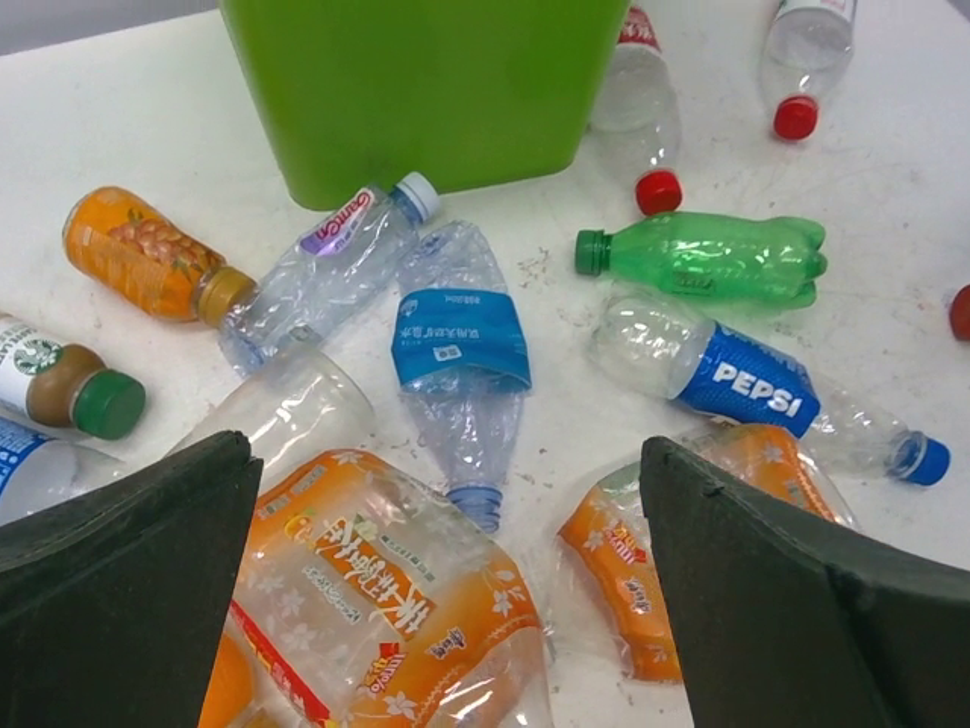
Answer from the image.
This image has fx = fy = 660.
The estimated width of the green bottle near column 704, row 257 is 5.4 cm.
The depth of the orange-labelled bottle near column 128, row 249 is 39.8 cm.
The estimated length of the orange-labelled bottle near column 128, row 249 is 11.1 cm.
Taking its longest dimension, the green bottle near column 704, row 257 measures about 15.8 cm.
Side to side, the width of the orange-labelled bottle near column 128, row 249 is about 5.6 cm.
